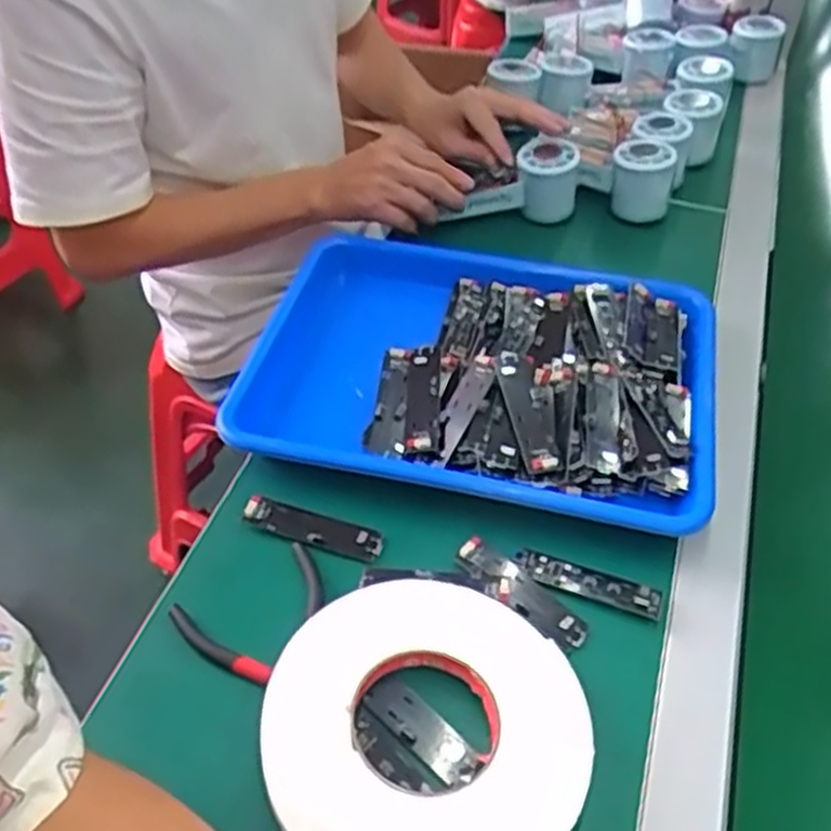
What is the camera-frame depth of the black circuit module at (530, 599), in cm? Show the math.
Edges: (464, 543), (581, 646)
Real size across the line of sight ~ 9.6 cm
Apparent size = sqrt((581 - 464)**2 + (646 - 543)**2) = 156 px
Focal length ~ 860 px
Distance = focal length * real size / apparent size = 860 * 9.6 / 156 = 52.9 cm
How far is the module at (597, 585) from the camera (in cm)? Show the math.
Edges: (515, 558), (660, 607)
Real size across the line of sight ~ 9.6 cm
Apparent size = sqrt((660 - 515)**2 + (607 - 558)**2) = 153 px
Distance = focal length * real size / apparent size = 860 * 9.6 / 153 = 54.0 cm
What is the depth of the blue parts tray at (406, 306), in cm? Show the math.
Edges: (225, 397), (716, 495)
Real size across the line of sight ~ 37.8 cm
Apparent size = sqrt((716 - 225)**2 + (495 - 397)**2) = 501 px
Distance = focal length * real size / apparent size = 860 * 37.8 / 501 = 64.9 cm
